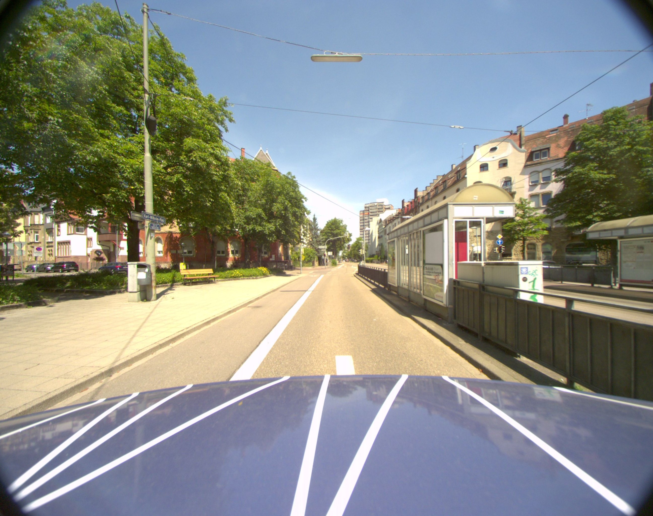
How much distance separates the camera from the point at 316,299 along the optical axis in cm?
963

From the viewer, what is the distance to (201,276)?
44.9ft

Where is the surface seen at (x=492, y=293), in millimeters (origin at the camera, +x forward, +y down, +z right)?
(3582, 519, 2580)

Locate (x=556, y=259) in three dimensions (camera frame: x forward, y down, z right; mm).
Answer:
(31660, -151, 31586)

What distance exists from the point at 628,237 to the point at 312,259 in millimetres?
40625

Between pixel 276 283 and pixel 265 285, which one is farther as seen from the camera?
pixel 276 283

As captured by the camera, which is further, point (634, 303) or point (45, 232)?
point (45, 232)

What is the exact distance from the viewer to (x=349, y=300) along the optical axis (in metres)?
9.32

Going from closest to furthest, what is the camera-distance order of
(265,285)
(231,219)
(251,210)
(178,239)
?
(265,285), (231,219), (251,210), (178,239)

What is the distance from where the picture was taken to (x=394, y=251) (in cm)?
877

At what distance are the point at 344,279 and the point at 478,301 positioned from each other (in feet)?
49.9

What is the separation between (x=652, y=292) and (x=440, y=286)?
10518 millimetres

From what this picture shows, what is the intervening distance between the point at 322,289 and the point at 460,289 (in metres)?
9.46

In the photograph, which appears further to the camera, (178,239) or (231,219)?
(178,239)

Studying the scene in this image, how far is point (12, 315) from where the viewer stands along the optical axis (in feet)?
20.0

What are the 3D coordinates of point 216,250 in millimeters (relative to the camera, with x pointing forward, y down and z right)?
(33934, -1463, -16440)

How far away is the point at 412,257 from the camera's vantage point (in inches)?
278

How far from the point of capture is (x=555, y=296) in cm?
967

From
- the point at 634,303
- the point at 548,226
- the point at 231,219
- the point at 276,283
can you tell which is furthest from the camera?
the point at 548,226

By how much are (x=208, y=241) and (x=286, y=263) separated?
37.9ft

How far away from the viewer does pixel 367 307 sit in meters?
7.82

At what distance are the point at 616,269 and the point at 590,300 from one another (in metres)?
2.62

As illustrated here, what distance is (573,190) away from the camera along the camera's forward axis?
63.2 ft
